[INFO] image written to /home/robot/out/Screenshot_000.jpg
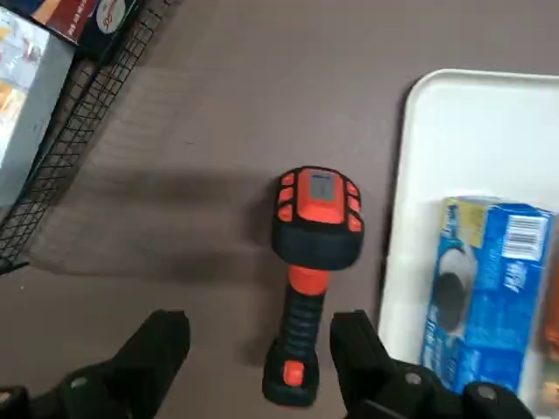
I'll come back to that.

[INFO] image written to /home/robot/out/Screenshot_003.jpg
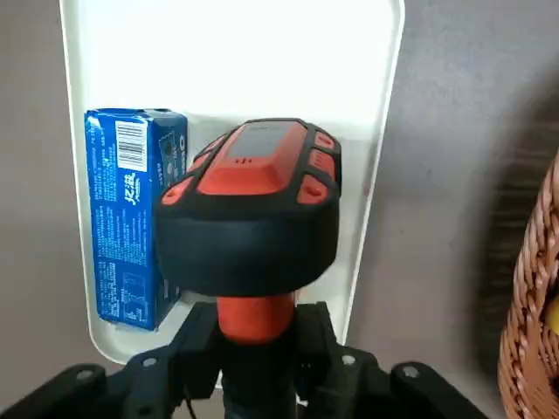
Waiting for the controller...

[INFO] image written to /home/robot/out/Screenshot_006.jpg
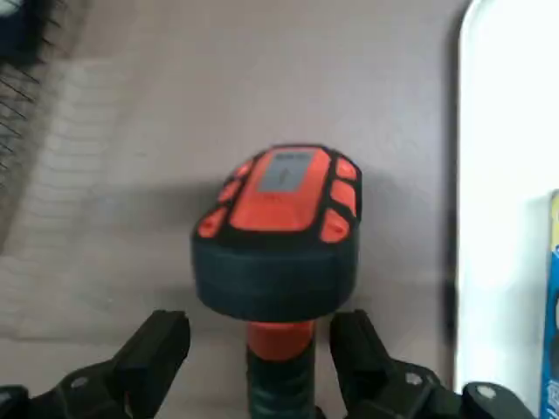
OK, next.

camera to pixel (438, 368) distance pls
Roughly 198 millimetres
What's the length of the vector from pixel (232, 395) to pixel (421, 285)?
Roughly 146 millimetres
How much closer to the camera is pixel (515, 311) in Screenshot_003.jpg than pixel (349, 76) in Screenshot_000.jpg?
86 millimetres
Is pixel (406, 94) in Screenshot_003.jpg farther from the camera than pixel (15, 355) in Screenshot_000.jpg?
No
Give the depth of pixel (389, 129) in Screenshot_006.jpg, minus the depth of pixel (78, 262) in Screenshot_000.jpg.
-152 millimetres
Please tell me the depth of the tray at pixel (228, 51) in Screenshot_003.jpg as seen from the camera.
Roughly 260 millimetres
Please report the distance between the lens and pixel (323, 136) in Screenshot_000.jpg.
Roughly 311 millimetres
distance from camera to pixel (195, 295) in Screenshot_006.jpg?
Roughly 226 millimetres
